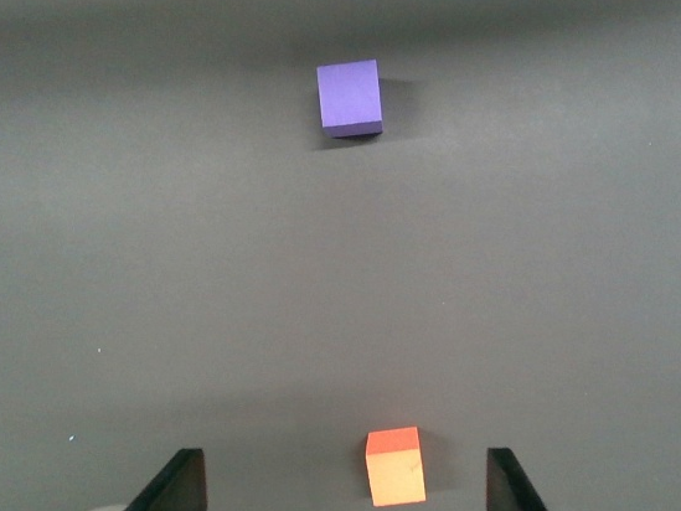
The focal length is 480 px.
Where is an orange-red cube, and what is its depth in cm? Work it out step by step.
Position in the image: (395, 468)
Endpoints: (390, 429), (399, 505)
Apparent span = √((399 - 390)² + (505 - 429)²) = 77 px
Real span ≈ 8.6 cm
Depth = focal length · real span / apparent span = 480 · 8.6 / 77 = 53.6 cm
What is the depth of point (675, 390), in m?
0.56
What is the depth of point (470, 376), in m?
0.58
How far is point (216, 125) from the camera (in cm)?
55.3
